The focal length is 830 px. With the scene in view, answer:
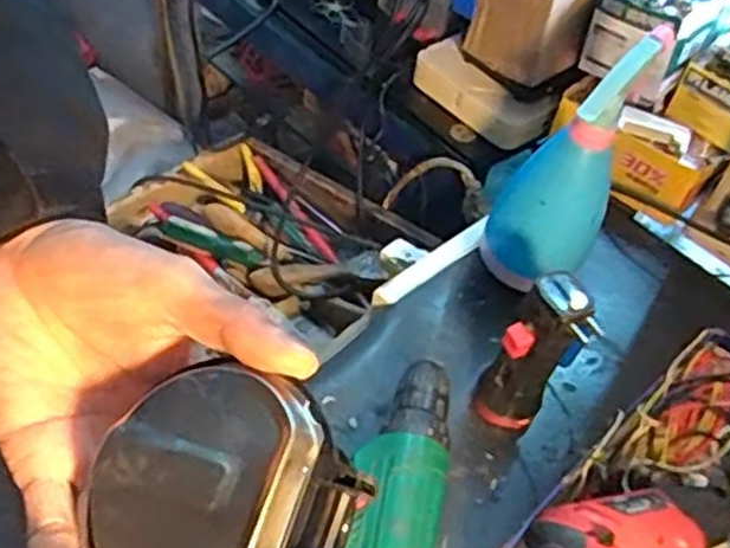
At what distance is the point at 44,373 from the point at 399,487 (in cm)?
25.4

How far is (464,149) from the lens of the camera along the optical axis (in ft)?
2.63

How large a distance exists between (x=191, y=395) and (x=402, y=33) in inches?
26.05

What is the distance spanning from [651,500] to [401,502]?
0.15m

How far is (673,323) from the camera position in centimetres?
71.6

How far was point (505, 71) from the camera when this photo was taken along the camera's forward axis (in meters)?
0.76

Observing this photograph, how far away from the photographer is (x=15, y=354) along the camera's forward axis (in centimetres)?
30.4

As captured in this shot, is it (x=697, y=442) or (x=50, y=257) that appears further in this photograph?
(x=697, y=442)

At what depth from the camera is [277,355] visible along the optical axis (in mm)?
277

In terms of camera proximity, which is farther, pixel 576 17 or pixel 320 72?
pixel 320 72

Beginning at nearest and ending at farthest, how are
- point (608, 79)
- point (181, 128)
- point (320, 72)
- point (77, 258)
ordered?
point (77, 258)
point (608, 79)
point (320, 72)
point (181, 128)

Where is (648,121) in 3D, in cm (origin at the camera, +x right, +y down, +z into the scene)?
(24.5, -13.2, 72.8)

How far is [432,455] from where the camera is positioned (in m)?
0.52

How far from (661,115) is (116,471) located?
60.4 cm

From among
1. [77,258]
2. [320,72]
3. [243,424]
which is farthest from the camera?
[320,72]

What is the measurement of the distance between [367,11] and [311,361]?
708 mm

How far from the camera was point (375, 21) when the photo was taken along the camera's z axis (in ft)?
2.96

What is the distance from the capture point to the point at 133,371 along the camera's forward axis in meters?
0.31

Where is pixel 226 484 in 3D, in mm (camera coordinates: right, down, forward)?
(-43, 66, 257)

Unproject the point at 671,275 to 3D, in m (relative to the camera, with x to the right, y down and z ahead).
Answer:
(0.263, 0.001, 0.725)

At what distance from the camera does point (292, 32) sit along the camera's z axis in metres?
0.91

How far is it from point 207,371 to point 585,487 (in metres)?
0.33

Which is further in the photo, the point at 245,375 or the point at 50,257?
the point at 50,257
